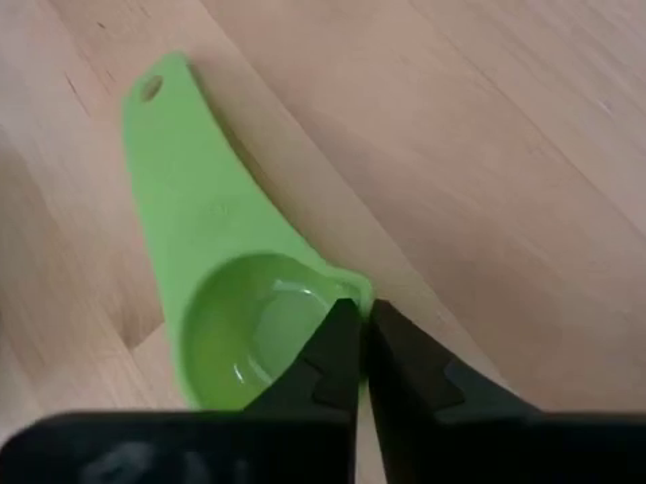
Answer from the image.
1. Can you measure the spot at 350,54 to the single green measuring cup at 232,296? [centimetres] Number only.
8.0
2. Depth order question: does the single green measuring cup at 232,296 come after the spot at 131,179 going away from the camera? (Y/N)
N
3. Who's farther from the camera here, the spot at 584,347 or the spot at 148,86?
spot at 148,86
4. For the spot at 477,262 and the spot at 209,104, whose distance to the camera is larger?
spot at 209,104
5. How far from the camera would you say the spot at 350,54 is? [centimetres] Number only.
12.8
